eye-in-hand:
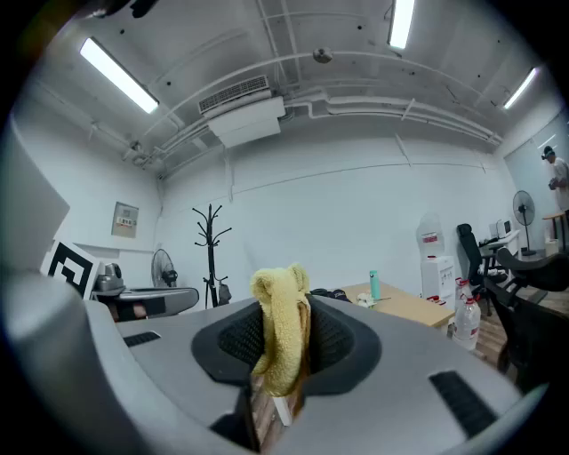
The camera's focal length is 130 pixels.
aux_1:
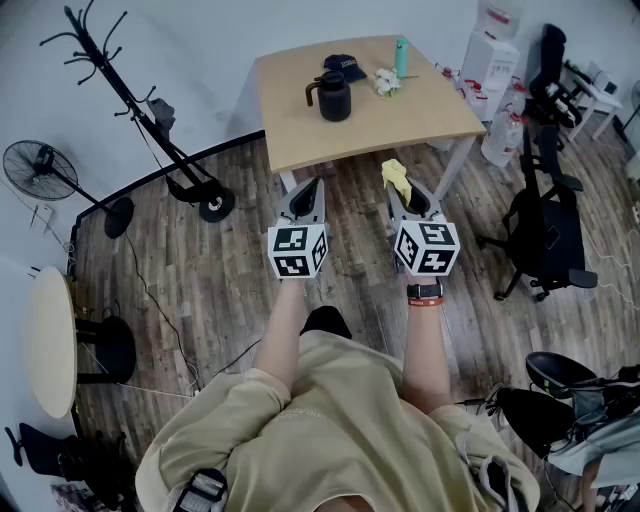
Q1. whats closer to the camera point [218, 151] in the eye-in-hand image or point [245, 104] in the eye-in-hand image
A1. point [245, 104] in the eye-in-hand image

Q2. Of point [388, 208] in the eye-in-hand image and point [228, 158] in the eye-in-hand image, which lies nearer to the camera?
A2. Point [388, 208] in the eye-in-hand image is in front.

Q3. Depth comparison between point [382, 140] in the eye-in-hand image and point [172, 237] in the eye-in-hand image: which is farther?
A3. Point [172, 237] in the eye-in-hand image.

